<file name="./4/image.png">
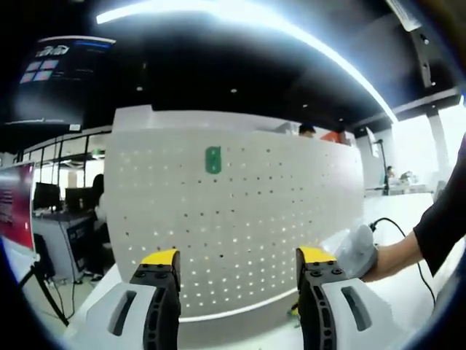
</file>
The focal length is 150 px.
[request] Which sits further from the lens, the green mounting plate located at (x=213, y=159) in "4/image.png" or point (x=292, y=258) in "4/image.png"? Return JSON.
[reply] {"answer": "point (x=292, y=258) in \"4/image.png\""}
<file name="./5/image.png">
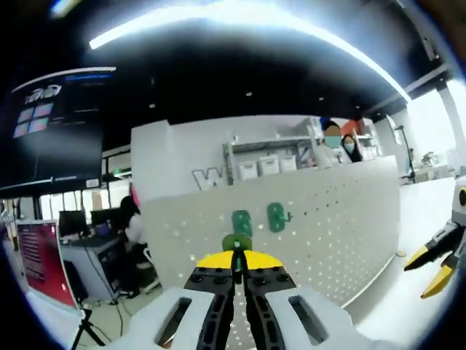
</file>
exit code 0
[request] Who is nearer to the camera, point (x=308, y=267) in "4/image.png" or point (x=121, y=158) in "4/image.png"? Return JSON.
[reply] {"answer": "point (x=308, y=267) in \"4/image.png\""}
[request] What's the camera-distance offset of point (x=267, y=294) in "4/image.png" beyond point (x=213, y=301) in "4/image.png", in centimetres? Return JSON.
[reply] {"answer_cm": 3.7}
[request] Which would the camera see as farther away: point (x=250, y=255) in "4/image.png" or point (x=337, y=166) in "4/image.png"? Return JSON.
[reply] {"answer": "point (x=337, y=166) in \"4/image.png\""}
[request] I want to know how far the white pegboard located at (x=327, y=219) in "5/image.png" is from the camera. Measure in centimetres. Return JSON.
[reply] {"answer_cm": 23.1}
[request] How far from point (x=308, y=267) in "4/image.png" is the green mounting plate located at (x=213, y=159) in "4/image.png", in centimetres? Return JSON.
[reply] {"answer_cm": 21.0}
